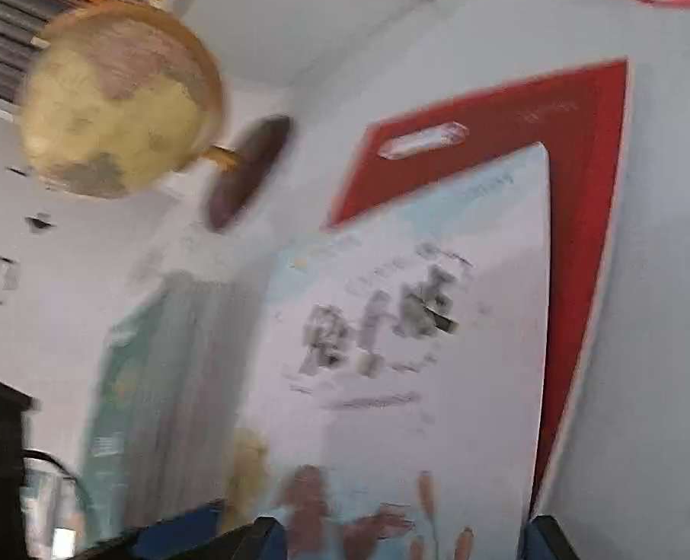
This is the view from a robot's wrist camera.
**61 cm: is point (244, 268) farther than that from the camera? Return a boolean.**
false

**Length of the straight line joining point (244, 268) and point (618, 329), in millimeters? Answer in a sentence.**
The real-world distance between point (244, 268) and point (618, 329) is approximately 283 mm.

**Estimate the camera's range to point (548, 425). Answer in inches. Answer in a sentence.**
The range from the camera to point (548, 425) is 4.6 in.

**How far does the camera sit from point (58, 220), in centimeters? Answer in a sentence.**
From the lens, point (58, 220) is about 157.4 cm away.

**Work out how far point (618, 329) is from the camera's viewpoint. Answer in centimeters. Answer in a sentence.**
Point (618, 329) appears at a camera distance of 12.0 cm.

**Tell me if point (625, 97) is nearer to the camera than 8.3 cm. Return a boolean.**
false

